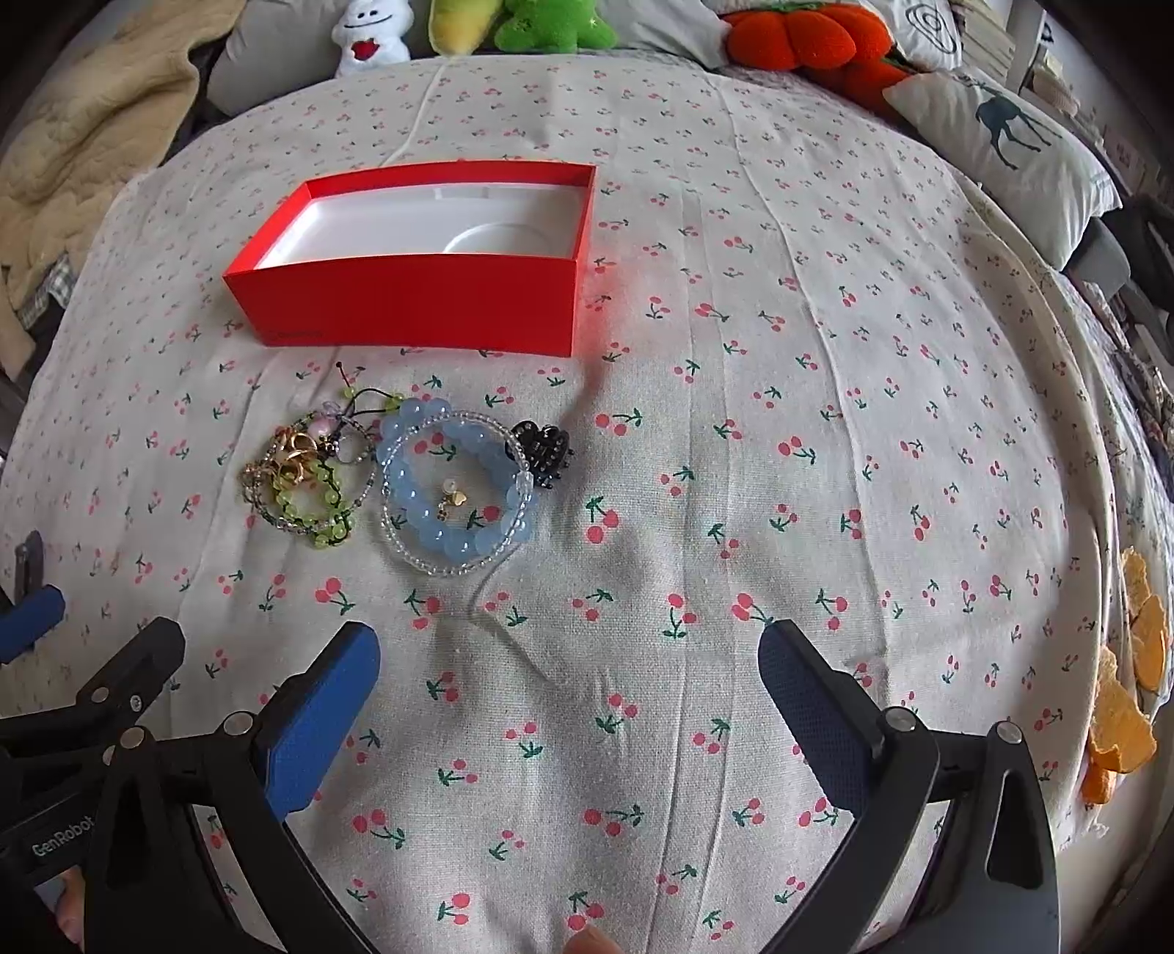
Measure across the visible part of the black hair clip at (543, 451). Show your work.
True size ≈ 1.8 cm
Endpoints: (525, 459), (569, 440)
Apparent size = √((569 - 525)² + (459 - 440)²) = 48 px
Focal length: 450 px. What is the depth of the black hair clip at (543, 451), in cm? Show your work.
Distance from the camera = focal length · true size / apparent size = 450 · 1.8 / 48 = 16.9 cm
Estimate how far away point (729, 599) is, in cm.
15.2
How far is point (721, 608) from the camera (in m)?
0.15
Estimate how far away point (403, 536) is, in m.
0.16
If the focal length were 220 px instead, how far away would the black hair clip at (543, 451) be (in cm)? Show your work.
Distance from the camera = focal length · true size / apparent size = 220 · 1.8 / 48 = 8.2 cm
